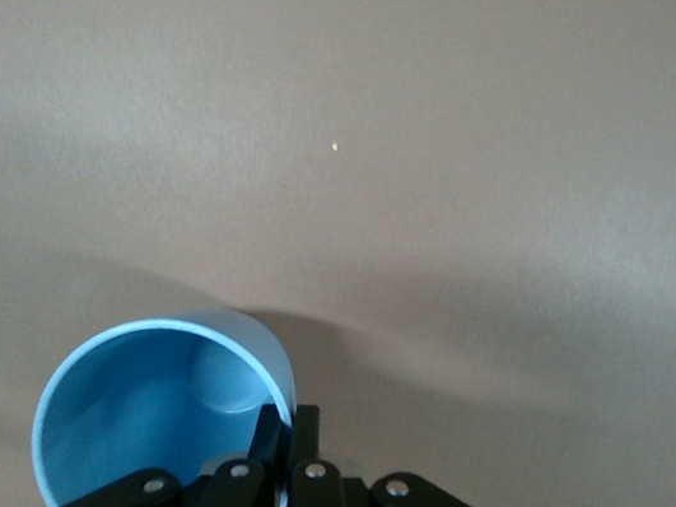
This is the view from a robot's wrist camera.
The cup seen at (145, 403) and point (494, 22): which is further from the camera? point (494, 22)
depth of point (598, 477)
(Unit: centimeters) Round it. approx. 25 cm
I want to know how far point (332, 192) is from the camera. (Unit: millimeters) approx. 238 mm
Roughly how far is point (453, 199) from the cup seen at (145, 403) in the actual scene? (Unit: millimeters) approx. 165 mm
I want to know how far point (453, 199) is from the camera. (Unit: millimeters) approx. 238 mm
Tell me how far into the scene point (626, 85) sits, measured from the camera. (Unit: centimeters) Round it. approx. 23 cm
